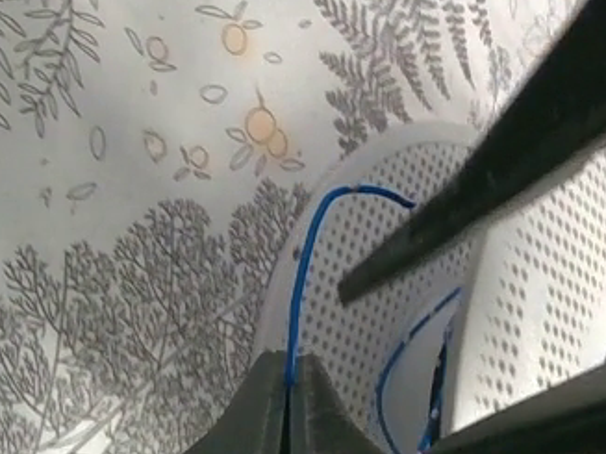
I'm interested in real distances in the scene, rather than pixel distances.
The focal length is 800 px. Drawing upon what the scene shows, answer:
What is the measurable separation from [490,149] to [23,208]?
0.101 m

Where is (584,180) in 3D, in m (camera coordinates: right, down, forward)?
(0.077, -0.012, 0.218)

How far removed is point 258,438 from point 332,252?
0.144m

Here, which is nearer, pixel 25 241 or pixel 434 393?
pixel 25 241

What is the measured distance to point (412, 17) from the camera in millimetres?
278

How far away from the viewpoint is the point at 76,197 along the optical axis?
18.1 centimetres

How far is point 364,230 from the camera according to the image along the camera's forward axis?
0.252 m

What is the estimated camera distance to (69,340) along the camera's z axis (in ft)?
0.583

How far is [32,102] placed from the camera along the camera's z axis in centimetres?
17.5

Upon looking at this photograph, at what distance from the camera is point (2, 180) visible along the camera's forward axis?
0.169 meters

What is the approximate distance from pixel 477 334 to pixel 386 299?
84 millimetres

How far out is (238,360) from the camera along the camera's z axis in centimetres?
21.3

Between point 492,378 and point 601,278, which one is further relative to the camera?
point 601,278

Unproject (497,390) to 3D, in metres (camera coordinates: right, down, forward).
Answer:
(0.045, 0.037, 0.181)

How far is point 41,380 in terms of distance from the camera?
172 millimetres

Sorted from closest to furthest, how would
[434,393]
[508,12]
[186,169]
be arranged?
[186,169] → [434,393] → [508,12]

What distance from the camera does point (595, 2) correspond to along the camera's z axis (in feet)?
0.357

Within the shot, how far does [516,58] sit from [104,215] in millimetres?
207

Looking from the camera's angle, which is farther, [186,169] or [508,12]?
[508,12]

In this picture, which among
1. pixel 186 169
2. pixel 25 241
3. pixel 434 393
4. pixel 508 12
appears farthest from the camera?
pixel 508 12

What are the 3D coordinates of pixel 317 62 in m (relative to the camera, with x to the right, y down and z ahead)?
(0.004, -0.049, 0.242)

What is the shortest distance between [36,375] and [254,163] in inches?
3.28

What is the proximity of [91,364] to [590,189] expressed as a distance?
0.459 feet
